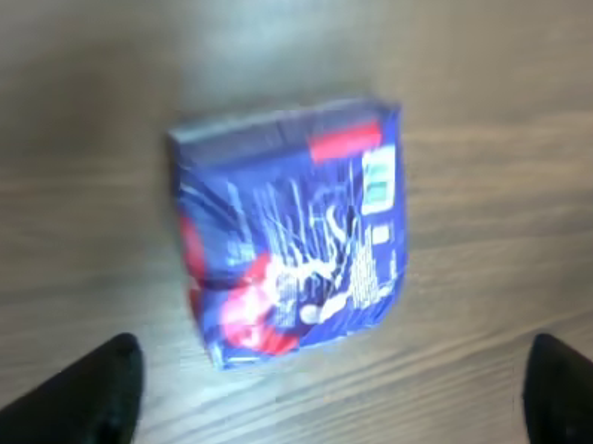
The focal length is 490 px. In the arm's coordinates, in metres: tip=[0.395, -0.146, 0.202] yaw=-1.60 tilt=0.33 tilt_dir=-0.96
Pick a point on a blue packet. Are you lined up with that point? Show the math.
Blue packet: at (288, 186)
Going straight down, the gripper lands at: (240, 181)
Error right in the image: about 0.024 m
Error up in the image: about -0.004 m
Image right, in the arm's axes = (cos(yaw), sin(yaw)) = (cos(-1.60), sin(-1.60)) = (-0.029, -1.000)
Image up, in the arm's axes = (-sin(yaw), cos(yaw)) = (1.000, -0.029)
Move = error right * image right + error up * image up = 0.024 * (-0.029, -1.000) + (-0.004) * (1.000, -0.029) = (-0.005, -0.024) m
Goal = tip + move = (0.395, -0.146) + (-0.005, -0.024) = (0.390, -0.170) m
Distance to move = sqrt((-0.005)^2 + (-0.024)^2) = 0.025 m
Lined up (within 0.02 m)? 0.025 >= 0.02, so no
